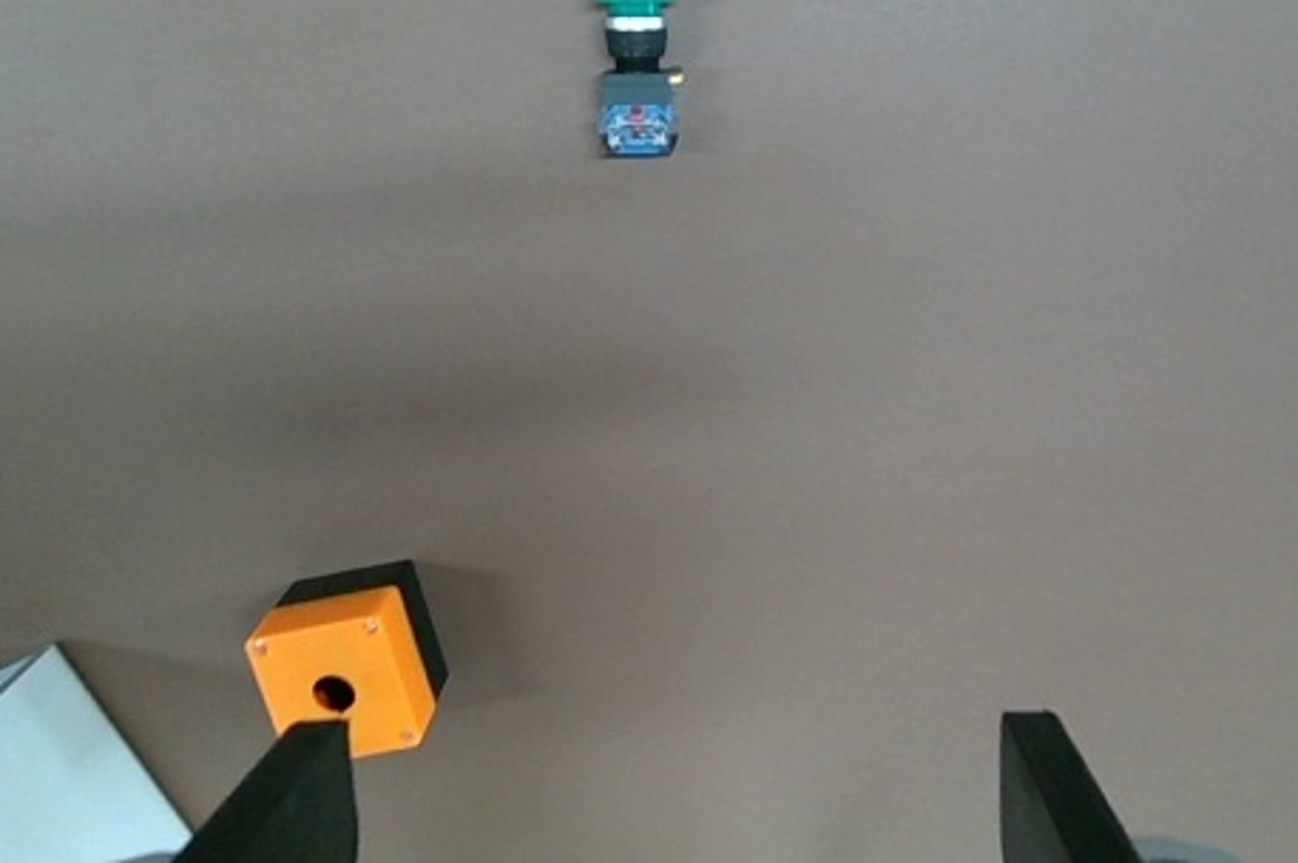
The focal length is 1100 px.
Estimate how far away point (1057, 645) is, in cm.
63.3
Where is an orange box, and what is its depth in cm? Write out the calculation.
Location: (350, 665)
Endpoints: (257, 684), (438, 648)
Size in the image = √((438 - 257)² + (684 - 648)²) = 185 px
Physical size ≈ 9.2 cm
Depth = focal length · physical size / size in the image = 1100 · 9.2 / 185 = 54.7 cm
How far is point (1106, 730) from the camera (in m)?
0.649
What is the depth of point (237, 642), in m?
0.624
